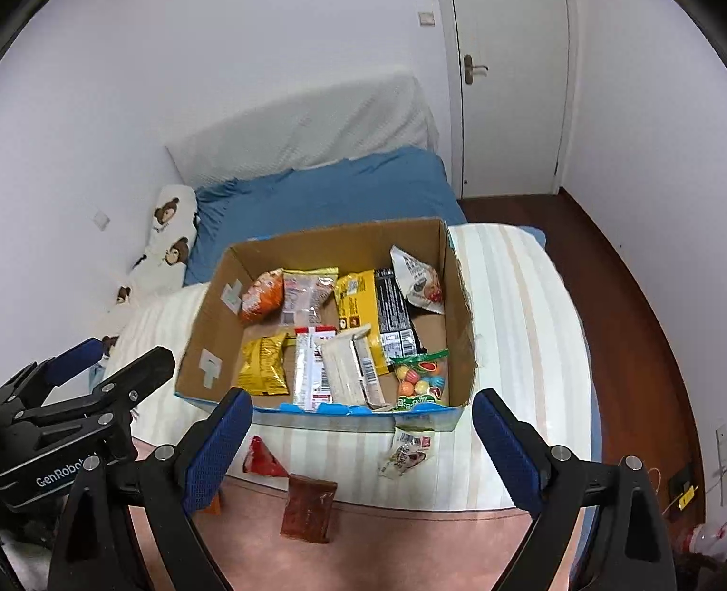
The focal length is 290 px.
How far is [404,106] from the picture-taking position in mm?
1355

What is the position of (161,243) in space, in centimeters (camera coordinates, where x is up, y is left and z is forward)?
(26.9, 98.2, 116.3)

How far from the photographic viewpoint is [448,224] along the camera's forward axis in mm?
1004

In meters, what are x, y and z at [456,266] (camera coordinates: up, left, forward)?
(0.032, -0.101, 0.308)

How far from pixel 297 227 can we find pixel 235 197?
60.0 cm

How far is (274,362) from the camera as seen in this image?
360 mm

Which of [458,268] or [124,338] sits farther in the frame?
[124,338]

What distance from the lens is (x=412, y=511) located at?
9.94 inches

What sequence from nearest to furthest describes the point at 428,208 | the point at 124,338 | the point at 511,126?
the point at 124,338
the point at 428,208
the point at 511,126

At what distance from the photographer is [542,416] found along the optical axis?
0.264 metres

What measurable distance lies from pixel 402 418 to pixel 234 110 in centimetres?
175.1

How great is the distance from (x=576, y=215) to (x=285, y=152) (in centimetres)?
209.6

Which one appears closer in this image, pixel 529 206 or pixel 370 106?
pixel 370 106

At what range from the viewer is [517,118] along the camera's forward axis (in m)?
1.478

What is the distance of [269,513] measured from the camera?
0.891 ft

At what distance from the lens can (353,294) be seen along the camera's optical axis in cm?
39.4

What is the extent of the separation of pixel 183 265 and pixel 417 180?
3.713 ft

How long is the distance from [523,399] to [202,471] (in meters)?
0.327

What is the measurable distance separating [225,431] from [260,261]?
39.0 cm

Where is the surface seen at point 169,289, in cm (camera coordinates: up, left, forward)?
(3.9, 82.4, 104.3)

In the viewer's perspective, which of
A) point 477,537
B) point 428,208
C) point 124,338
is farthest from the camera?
point 428,208

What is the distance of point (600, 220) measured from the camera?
4.946 ft

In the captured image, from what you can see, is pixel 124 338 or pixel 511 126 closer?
pixel 124 338
